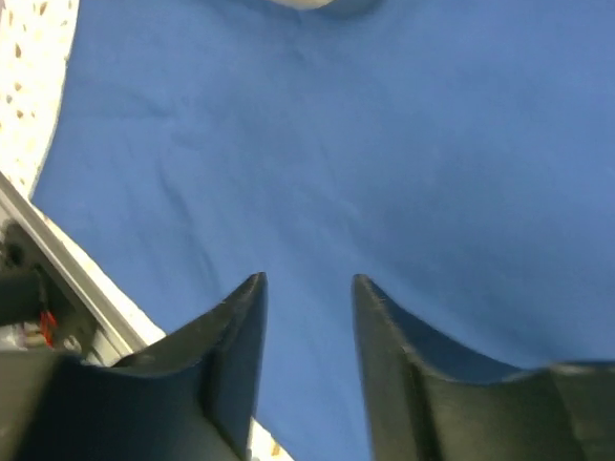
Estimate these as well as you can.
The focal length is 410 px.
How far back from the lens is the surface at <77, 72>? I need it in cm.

Somewhere near 39.1 centimetres.

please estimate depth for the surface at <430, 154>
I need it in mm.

It's 211 millimetres away.

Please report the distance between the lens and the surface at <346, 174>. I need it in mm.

Estimated at 237 millimetres.

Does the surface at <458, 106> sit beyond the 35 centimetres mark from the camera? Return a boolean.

false

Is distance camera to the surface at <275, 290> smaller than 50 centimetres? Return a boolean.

true

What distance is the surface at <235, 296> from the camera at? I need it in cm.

The camera is 11.9 centimetres from the surface at <235, 296>.

